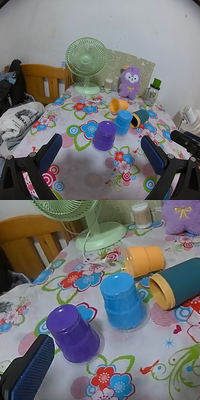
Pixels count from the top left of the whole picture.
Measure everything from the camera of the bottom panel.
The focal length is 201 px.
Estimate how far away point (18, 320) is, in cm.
41.7
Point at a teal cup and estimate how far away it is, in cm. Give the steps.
Pixel: (181, 282)
Edges: (174, 265), (190, 299)
Span in pixels = sqrt((190 - 174)**2 + (299 - 265)**2) = 38 px
Real span ~ 6.4 cm
Depth = focal length * real span / span in pixels = 201 * 6.4 / 38 = 33.9 cm
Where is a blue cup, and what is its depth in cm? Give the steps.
Pixel: (123, 302)
Edges: (116, 272), (131, 329)
Span in pixels = sqrt((131 - 116)**2 + (329 - 272)**2) = 59 px
Real span ~ 9.4 cm
Depth = focal length * real span / span in pixels = 201 * 9.4 / 59 = 32.0 cm
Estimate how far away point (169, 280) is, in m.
0.318
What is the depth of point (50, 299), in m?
0.450
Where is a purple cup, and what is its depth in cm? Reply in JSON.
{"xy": [72, 333], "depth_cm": 26.3}
